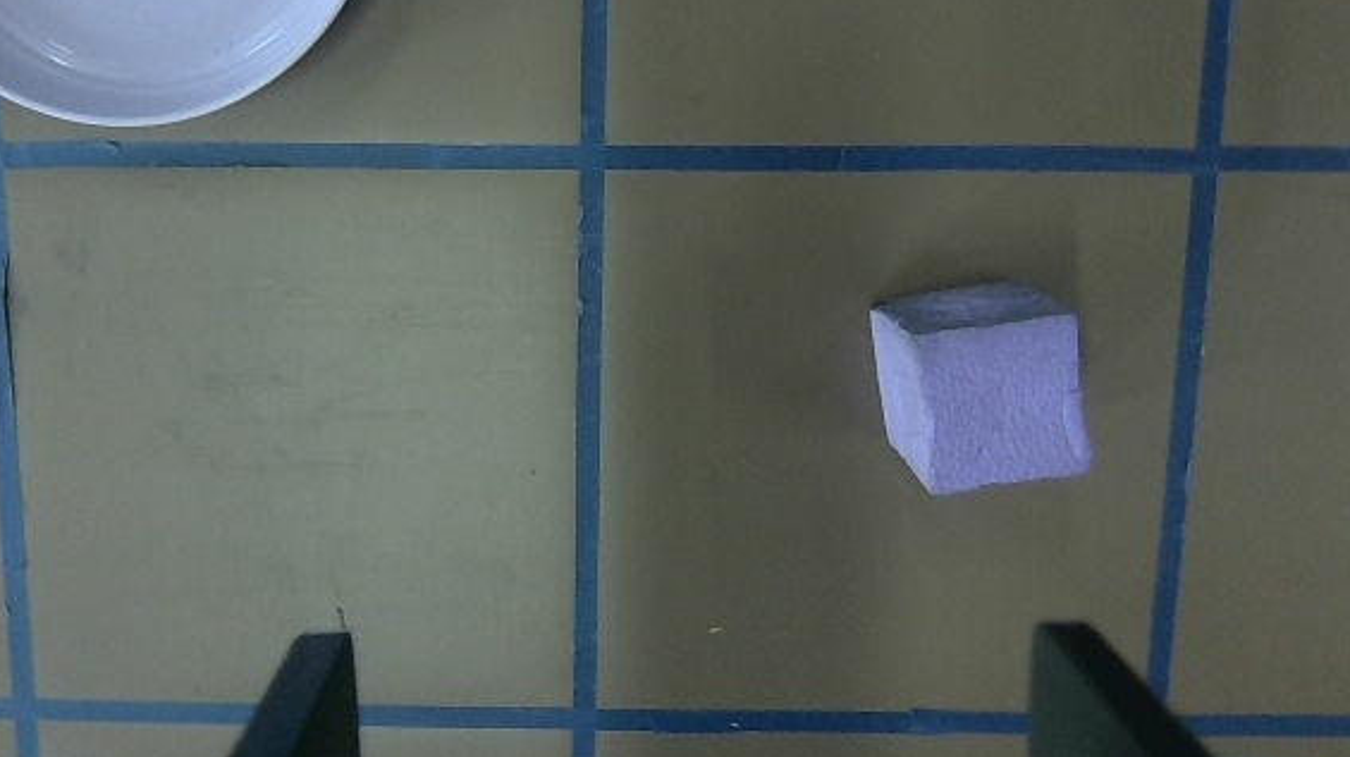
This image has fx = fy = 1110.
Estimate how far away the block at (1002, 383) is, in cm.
41.5
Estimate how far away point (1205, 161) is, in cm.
43.0
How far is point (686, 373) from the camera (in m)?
0.446
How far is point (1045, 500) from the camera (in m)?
0.450
